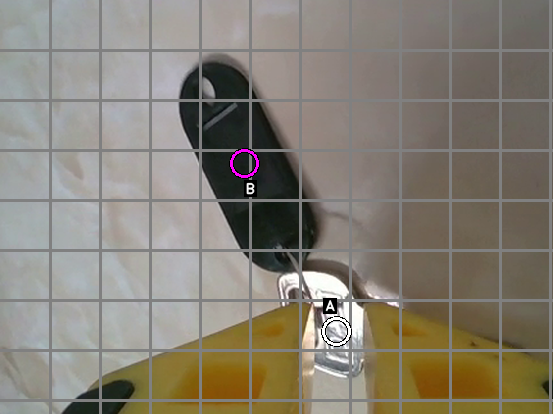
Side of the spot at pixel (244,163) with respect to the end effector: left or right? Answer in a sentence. Compared with the jaws, the spot at pixel (244,163) is off to the left.
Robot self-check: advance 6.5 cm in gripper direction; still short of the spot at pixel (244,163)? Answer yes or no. No.
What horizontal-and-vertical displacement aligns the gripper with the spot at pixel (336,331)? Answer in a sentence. Aiming the tool tip at the spot at pixel (336,331) without moving forward requires 0.1 cm to the left and 1.2 cm down.
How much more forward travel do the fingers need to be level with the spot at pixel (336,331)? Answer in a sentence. Along the gripper's pointing direction, the spot at pixel (336,331) lies ahead of the fingertips by 1.0 cm.
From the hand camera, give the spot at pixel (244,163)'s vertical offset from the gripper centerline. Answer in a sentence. In the wrist camera image, the vertical offset of the spot at pixel (244,163) from the gripper's pointing line is 2.0 cm up.
